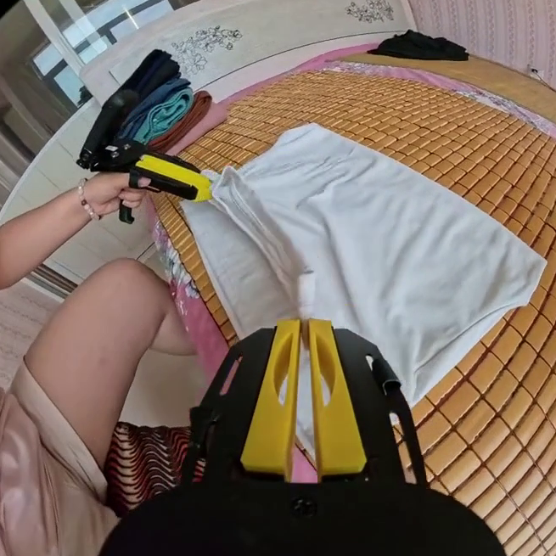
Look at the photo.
viewer distance to point (169, 443)	36 centimeters
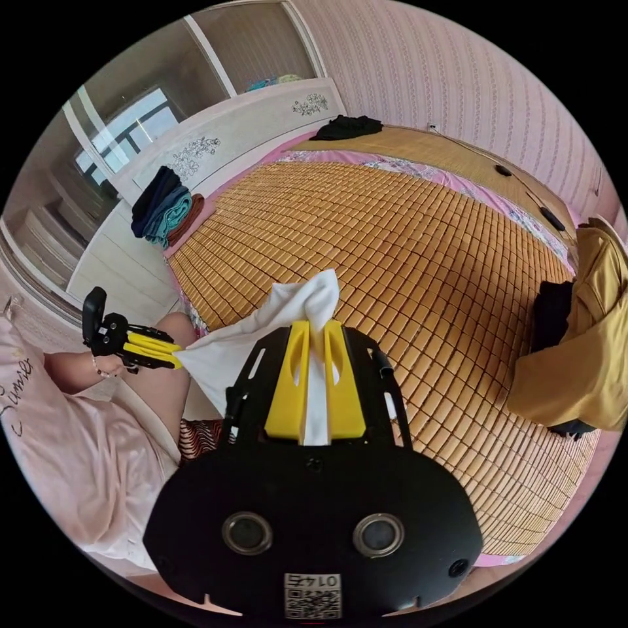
viewer distance to point (374, 275)	38 centimeters
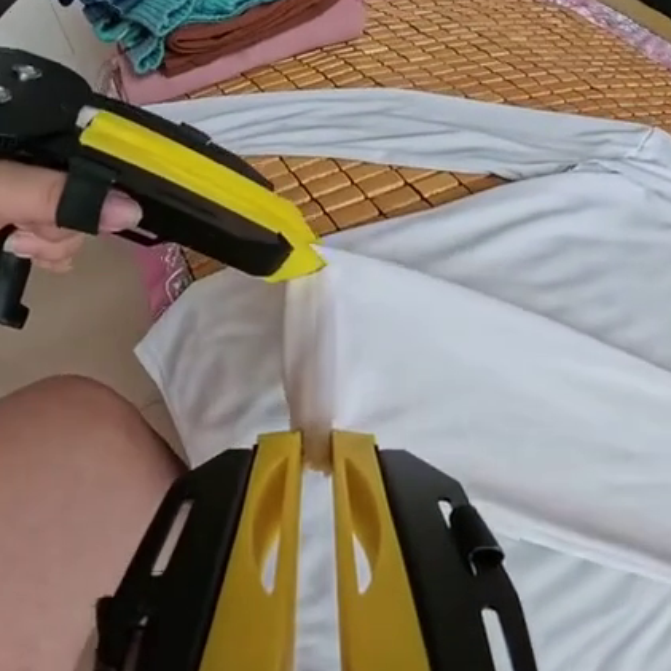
viewer distance to point (13, 192)	14 centimeters
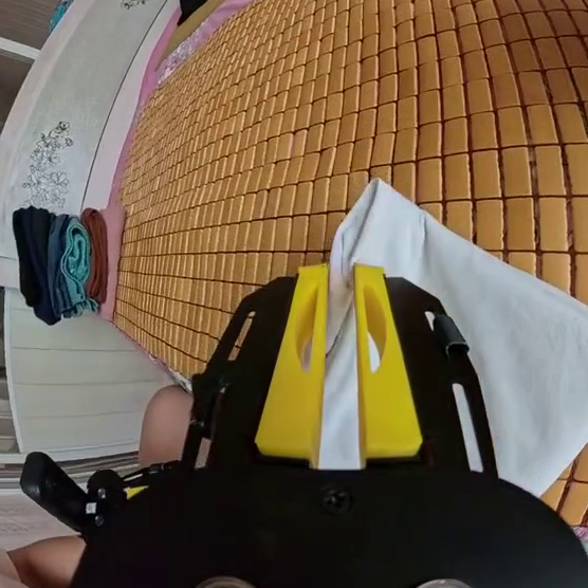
viewer distance to point (183, 371)	49 centimeters
